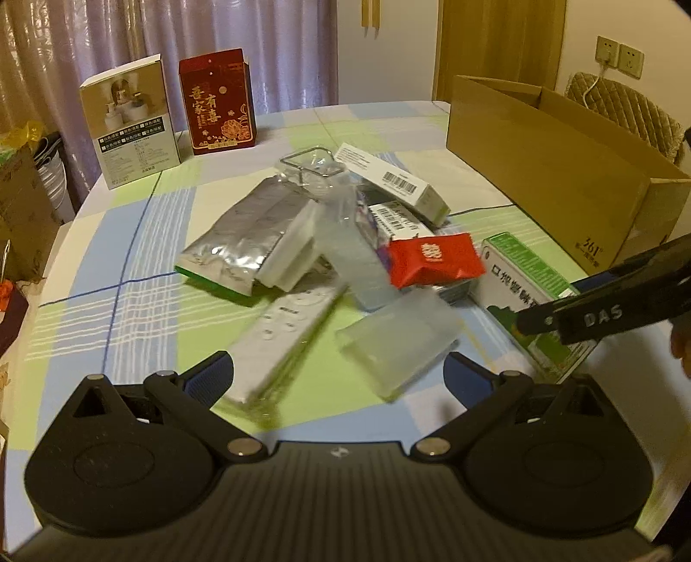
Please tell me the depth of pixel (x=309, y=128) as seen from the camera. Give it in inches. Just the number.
21.1
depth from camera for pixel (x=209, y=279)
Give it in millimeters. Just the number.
249
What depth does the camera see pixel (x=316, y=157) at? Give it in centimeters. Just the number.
31.7
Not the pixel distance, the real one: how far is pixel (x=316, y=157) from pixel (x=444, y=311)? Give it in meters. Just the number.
0.203
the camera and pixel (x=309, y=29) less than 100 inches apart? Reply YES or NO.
YES.
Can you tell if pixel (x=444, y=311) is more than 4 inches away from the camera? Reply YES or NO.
YES.
